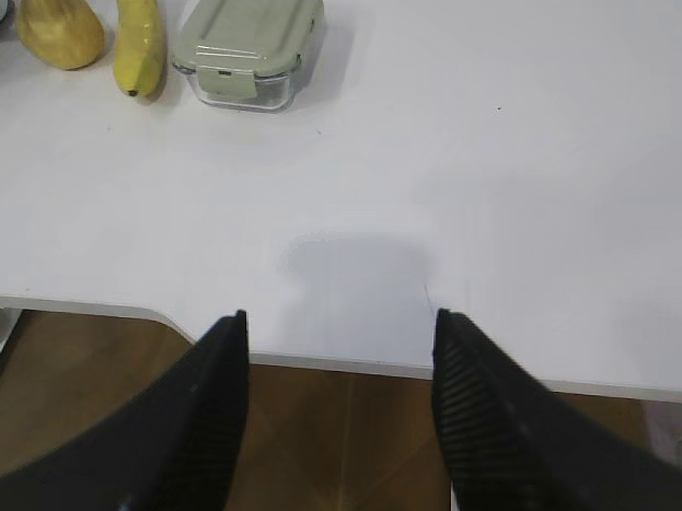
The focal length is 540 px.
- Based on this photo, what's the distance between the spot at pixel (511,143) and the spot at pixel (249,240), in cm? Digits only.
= 22.7
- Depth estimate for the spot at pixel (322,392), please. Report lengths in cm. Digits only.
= 117.5
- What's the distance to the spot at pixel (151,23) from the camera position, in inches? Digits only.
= 19.3
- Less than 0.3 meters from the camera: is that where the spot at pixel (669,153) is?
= No
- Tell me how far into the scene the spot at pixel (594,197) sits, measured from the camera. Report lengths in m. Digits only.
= 0.404
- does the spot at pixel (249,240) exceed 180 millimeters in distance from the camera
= Yes
